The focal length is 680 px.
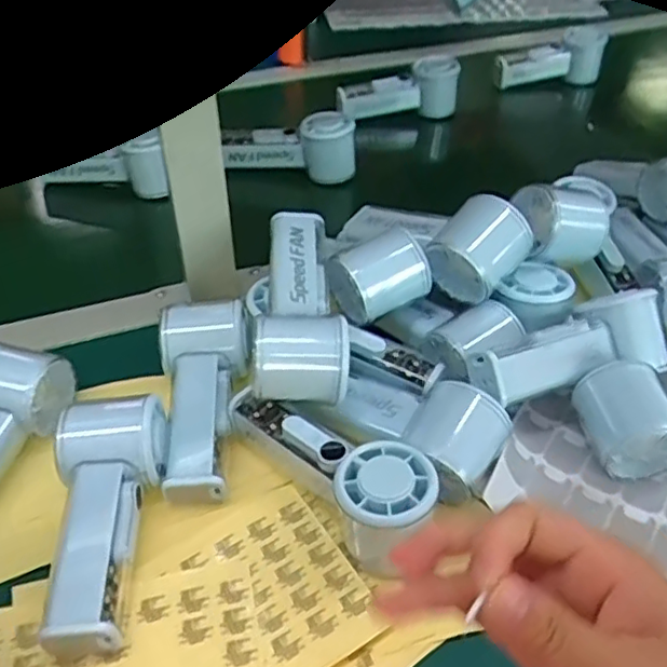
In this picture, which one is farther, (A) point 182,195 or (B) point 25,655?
(A) point 182,195

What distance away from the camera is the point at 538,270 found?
516 mm

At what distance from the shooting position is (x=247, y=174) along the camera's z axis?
0.771 m

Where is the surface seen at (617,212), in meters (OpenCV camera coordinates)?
(0.269, -0.115, 0.644)

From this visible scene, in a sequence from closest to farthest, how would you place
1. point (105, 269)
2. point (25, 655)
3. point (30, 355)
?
point (25, 655) → point (30, 355) → point (105, 269)

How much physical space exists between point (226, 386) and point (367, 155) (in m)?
0.515

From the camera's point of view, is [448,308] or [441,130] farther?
[441,130]

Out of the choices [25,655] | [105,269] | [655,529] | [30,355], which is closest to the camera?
[25,655]

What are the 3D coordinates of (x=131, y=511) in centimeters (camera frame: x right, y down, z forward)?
(-11.7, 10.3, 39.4)

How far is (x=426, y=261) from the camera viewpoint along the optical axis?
488mm

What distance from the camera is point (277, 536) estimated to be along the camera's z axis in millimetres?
407

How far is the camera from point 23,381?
45.0cm

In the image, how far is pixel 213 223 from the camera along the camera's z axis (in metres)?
0.526

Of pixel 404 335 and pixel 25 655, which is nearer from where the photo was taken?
pixel 25 655

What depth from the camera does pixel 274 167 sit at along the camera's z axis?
2.471 ft

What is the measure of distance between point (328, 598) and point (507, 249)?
26.3cm

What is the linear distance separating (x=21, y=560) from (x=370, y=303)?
27.5 cm

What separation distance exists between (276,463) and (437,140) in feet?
1.925

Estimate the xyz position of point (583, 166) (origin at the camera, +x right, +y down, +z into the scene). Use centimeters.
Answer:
(26.5, -17.7, 72.3)

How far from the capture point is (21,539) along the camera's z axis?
42.0cm

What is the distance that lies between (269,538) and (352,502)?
2.63 inches

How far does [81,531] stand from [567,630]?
0.267 metres

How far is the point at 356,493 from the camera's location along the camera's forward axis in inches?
14.91
